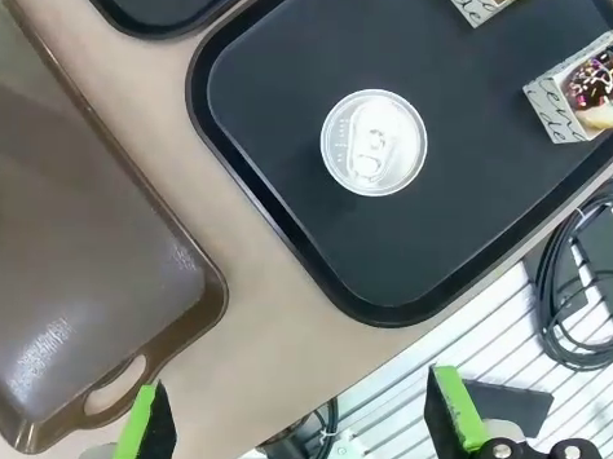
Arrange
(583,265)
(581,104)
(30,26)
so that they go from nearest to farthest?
(581,104), (30,26), (583,265)

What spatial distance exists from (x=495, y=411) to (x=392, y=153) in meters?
0.43

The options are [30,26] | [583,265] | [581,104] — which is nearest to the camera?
[581,104]

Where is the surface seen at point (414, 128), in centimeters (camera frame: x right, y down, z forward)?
(5.3, -4.9, 22.0)

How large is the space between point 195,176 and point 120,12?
14.8 centimetres

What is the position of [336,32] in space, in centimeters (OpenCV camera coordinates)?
(2.3, -14.5, 32.4)

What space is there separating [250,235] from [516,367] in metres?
0.38

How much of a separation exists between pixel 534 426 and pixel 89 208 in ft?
1.83

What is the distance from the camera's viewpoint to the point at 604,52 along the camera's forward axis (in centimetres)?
27.6

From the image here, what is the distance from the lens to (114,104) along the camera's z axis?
13.10 inches

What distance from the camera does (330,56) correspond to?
0.33m

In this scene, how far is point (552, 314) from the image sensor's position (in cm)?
48.2

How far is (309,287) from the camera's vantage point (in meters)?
0.35

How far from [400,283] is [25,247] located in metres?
0.31

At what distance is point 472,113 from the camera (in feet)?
1.09

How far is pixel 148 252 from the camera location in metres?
0.35

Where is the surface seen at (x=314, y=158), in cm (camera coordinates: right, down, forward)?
(0.6, -5.2, 33.6)

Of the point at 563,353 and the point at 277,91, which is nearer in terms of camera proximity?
the point at 277,91

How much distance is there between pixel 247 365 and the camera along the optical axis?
360mm

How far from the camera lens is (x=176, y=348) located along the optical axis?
336mm

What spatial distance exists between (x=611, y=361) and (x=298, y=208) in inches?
18.60

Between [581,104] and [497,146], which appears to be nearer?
[581,104]

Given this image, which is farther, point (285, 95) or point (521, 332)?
point (521, 332)
